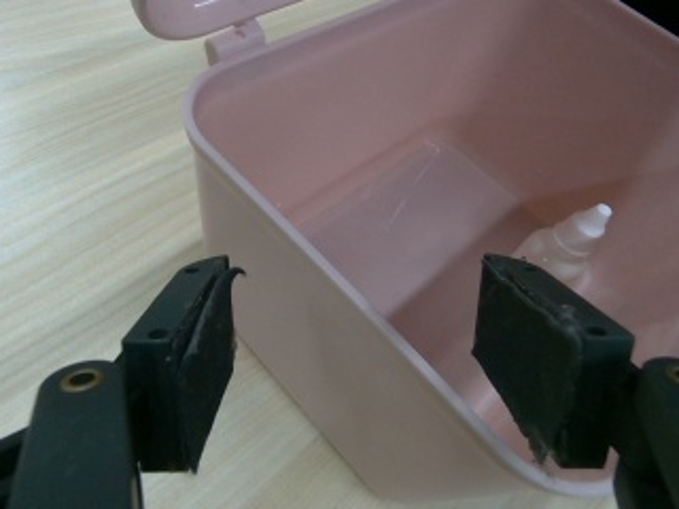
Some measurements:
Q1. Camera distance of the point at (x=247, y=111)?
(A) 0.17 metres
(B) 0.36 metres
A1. (A) 0.17 metres

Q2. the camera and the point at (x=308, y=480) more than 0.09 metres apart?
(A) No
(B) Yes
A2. (B) Yes

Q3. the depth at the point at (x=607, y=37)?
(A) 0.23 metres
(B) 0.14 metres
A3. (A) 0.23 metres

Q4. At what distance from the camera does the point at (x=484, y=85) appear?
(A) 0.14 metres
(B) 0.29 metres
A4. (B) 0.29 metres

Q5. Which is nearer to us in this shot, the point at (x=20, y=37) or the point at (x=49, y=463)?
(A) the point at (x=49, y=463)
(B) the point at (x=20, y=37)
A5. (A) the point at (x=49, y=463)

